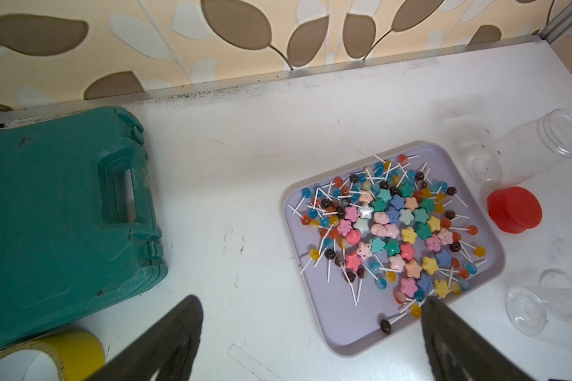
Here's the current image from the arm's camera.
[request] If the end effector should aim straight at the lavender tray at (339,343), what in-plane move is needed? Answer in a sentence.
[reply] Go 3.6 centimetres to the right and 22.2 centimetres down.
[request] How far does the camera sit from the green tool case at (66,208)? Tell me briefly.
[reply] Depth: 26.0 centimetres.
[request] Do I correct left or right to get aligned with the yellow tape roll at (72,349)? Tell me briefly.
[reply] Left for the yellow tape roll at (72,349).
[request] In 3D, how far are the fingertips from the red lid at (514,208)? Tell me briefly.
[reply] Around 41.5 centimetres to the red lid at (514,208).
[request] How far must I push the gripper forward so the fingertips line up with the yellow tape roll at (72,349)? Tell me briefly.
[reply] Approximately 7.3 centimetres.
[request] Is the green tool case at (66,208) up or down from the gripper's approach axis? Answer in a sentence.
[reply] For pointing at the green tool case at (66,208), the required vertical shift in the gripper's own frame is down.
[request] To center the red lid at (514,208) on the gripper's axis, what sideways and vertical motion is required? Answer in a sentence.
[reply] In the gripper's frame, pointing the fingers straight at the red lid at (514,208) calls for a shift of 32.5 centimetres to the right and 10.6 centimetres down.
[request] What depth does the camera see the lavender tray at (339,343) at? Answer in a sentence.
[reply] I'd estimate 29.2 centimetres.
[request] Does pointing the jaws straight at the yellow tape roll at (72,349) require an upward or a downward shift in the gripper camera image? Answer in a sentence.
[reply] Camera frame says down.
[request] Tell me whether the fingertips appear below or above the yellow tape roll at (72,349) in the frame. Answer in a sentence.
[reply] The fingertips appear above the yellow tape roll at (72,349) in the frame.
